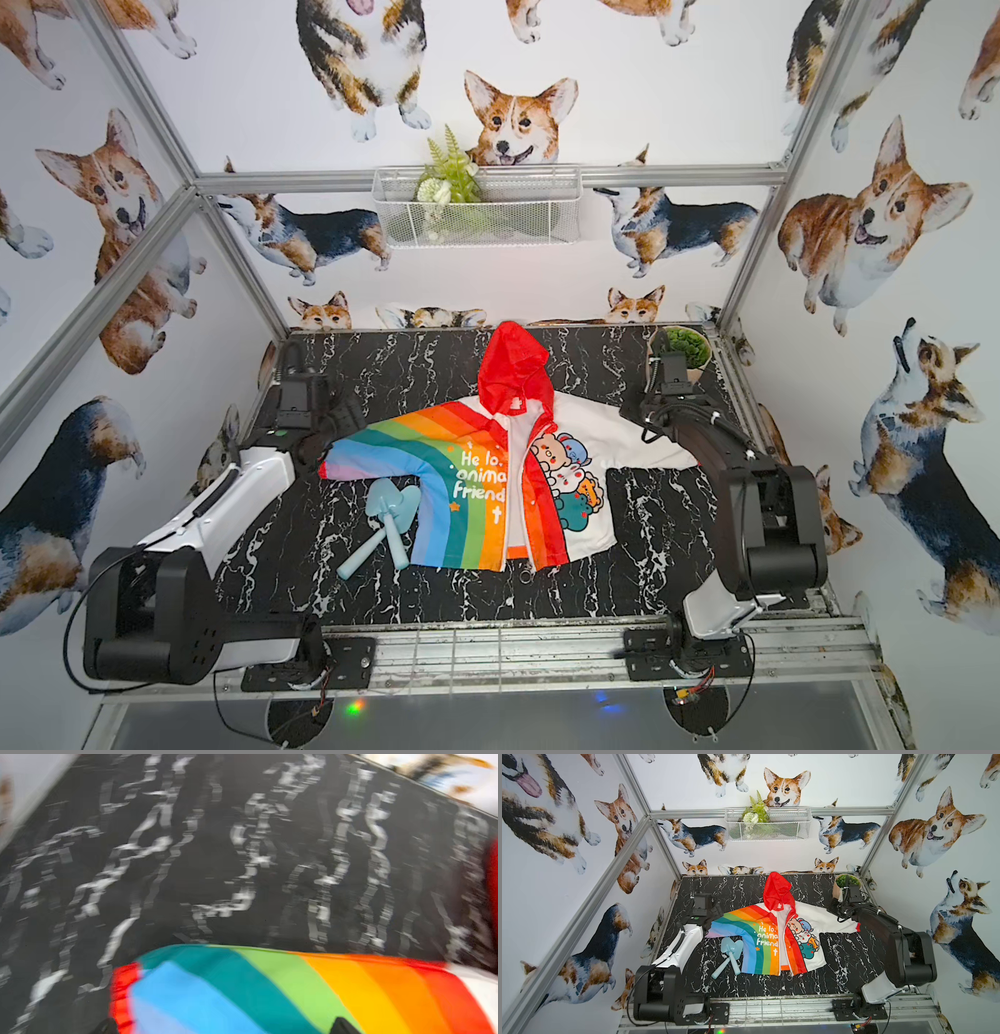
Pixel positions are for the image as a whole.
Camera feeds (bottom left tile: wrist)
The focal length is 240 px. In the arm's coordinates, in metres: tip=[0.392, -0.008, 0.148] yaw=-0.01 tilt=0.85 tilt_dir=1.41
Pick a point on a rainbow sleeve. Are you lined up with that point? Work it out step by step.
Rainbow sleeve: pixel (244, 1021)
Spot straight below the gripper: (206, 1013)
Error right in the image: about 0.032 m
Error up in the image: about -0.006 m
Image right, in the arm's axes = (cos(yaw), sin(yaw)) = (cos(-0.01), sin(-0.01)) = (1.000, -0.010)
Image up, in the arm's axes = (-sin(yaw), cos(yaw)) = (0.010, 1.000)
Move = error right * image right + error up * image up = 0.032 * (1.000, -0.010) + (-0.006) * (0.010, 1.000) = (0.032, -0.006) m
Target = tip + move = (0.392, -0.008) + (0.032, -0.006) = (0.424, -0.014) m
Length of the move = sqrt(0.032^2 + (-0.006)^2) = 0.033 m
Lined up (within 0.02 m)? 0.033 >= 0.02, so no
